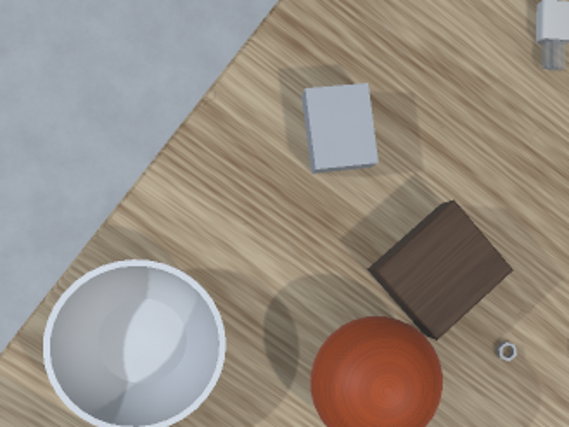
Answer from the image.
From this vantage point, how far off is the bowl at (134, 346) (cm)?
47.6
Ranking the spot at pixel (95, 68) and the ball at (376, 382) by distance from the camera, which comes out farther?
spot at pixel (95, 68)
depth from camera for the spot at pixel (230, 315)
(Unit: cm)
48.3
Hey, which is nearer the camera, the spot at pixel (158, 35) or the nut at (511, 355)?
nut at (511, 355)
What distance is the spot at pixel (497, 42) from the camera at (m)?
0.499
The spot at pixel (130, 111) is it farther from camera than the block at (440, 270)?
yep
